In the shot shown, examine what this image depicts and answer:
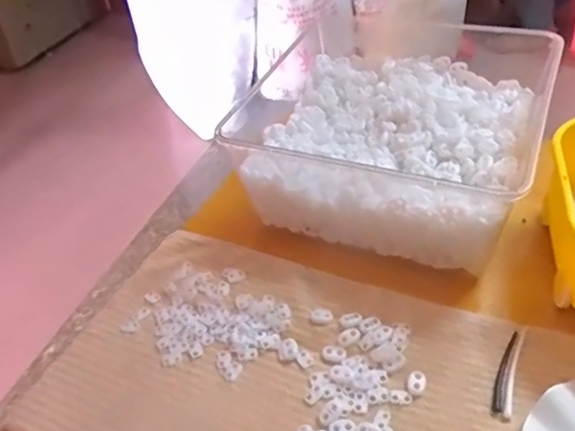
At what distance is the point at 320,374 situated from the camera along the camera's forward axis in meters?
0.488

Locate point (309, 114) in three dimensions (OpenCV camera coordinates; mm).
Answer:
(27, -124, 668)

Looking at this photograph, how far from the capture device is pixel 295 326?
53.0 centimetres

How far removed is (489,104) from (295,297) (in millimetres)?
318

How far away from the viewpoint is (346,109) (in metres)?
0.672

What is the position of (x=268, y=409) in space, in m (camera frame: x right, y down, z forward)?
(-0.016, 0.169, 0.472)

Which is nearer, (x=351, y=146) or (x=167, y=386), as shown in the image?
(x=167, y=386)

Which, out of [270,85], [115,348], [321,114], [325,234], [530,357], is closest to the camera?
[530,357]

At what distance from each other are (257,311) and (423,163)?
23.4cm

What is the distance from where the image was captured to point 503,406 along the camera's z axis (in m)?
0.449

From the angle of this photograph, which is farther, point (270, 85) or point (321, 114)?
point (270, 85)

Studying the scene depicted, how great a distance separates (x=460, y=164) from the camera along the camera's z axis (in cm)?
57.2

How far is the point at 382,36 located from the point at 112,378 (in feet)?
4.252

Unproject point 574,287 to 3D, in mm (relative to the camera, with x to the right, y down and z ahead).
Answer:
(259, 65, 490)

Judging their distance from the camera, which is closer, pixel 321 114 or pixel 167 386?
pixel 167 386

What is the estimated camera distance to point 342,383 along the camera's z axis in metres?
0.475

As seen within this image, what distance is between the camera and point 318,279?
56.9cm

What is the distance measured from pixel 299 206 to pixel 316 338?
0.456 feet

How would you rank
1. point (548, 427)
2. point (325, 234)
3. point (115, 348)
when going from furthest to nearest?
point (325, 234)
point (115, 348)
point (548, 427)

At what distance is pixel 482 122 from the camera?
1.958 ft

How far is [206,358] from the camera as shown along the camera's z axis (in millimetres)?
516

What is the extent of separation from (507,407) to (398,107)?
1.108 ft

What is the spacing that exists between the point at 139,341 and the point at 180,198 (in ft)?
3.178
